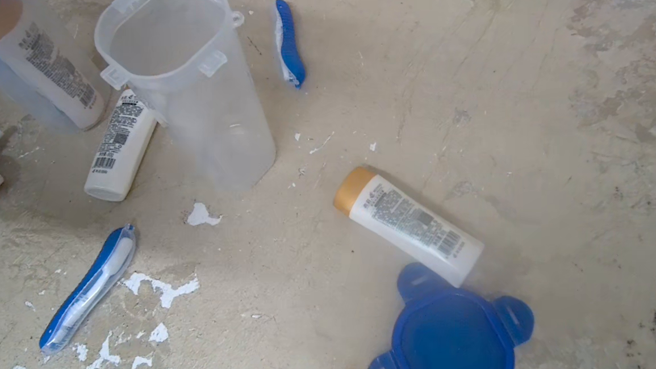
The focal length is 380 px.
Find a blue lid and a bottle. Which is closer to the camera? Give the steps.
Blue lid: at (449, 363), depth ≈ 27.5 cm
Bottle: at (369, 200), depth ≈ 30.3 cm
Depths: 27.5 < 30.3
Closer to the camera: blue lid
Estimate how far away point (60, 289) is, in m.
0.325
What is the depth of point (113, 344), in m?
0.305
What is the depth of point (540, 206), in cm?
31.7
